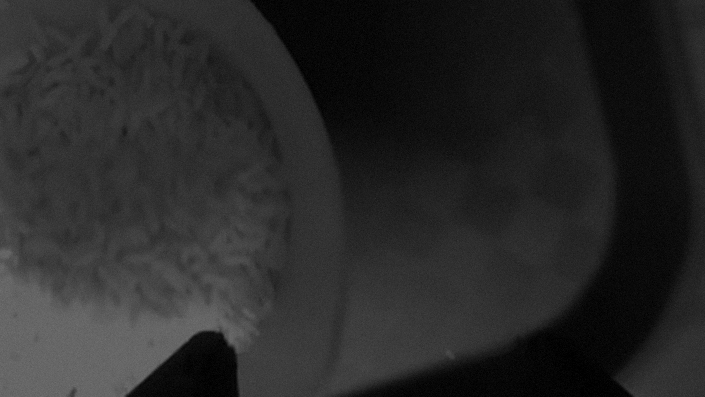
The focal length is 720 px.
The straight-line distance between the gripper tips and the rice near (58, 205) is 71 mm.
